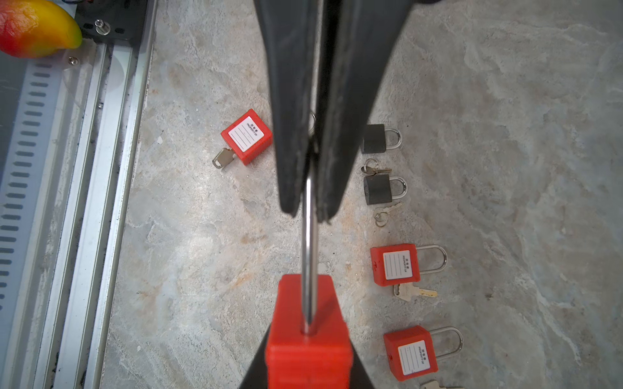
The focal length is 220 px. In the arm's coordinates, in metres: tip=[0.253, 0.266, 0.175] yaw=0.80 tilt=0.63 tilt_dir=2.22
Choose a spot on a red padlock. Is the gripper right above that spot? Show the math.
Red padlock: pixel (290, 320)
Spot straight below the gripper: (283, 278)
Error right in the image ≈ -0.005 m, after correcting for the viewing angle (in raw pixels, the point is right of the landing spot)
Error up in the image ≈ 0.014 m, after correcting for the viewing angle (in raw pixels, the point is below the landing spot)
Image right, in the arm's axes = (cos(yaw), sin(yaw)) = (cos(0.80), sin(0.80)) = (0.697, 0.717)
Image up, in the arm's axes = (-sin(yaw), cos(yaw)) = (-0.717, 0.697)
Move = error right * image right + error up * image up = -0.005 * (0.697, 0.717) + 0.014 * (-0.717, 0.697) = (-0.014, 0.006) m
New position = tip + move = (0.253, 0.266) + (-0.014, 0.006) = (0.239, 0.272) m
Distance to move = sqrt((-0.014)^2 + 0.006^2) = 0.015 m
Lined up (within 0.02 m)? 0.015 < 0.02, so yes
